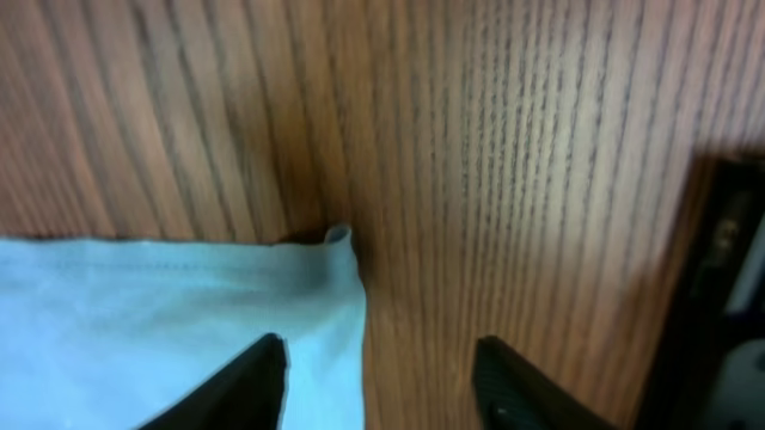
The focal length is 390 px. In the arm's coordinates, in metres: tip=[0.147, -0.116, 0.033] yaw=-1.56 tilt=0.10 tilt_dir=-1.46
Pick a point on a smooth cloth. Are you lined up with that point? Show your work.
Smooth cloth: at (132, 315)
Spot straight below the gripper: (367, 264)
Error right in the picture ~ -0.083 m
Error up in the picture ~ -0.018 m
Picture right, in the arm's axes = (cos(yaw), sin(yaw)) = (cos(-1.56), sin(-1.56)) = (0.011, -1.000)
Picture up, in the arm's axes = (-sin(yaw), cos(yaw)) = (1.000, 0.011)
Move = error right * picture right + error up * picture up = -0.083 * (0.011, -1.000) + (-0.018) * (1.000, 0.011) = (-0.019, 0.083) m
New position = tip + move = (0.147, -0.116) + (-0.019, 0.083) = (0.128, -0.033) m
Distance to move = sqrt((-0.019)**2 + 0.083**2) = 0.085 m
Lined up (within 0.02 m)? 0.085 >= 0.02, so no
